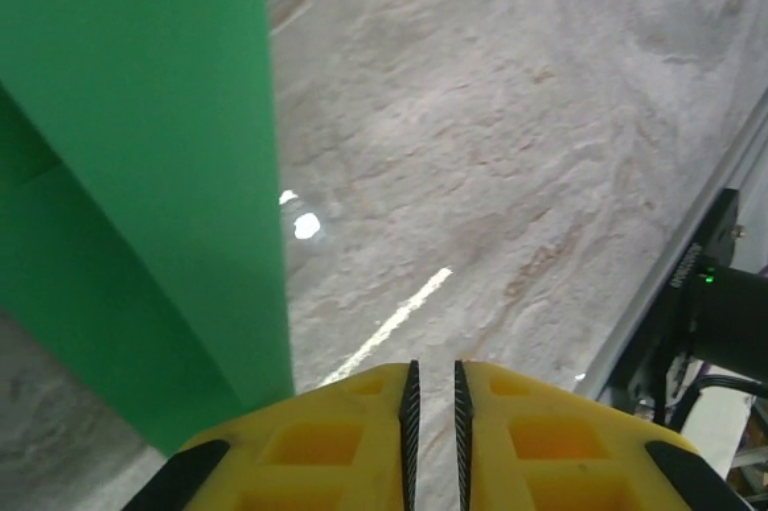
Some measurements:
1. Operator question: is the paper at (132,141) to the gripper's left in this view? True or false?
true
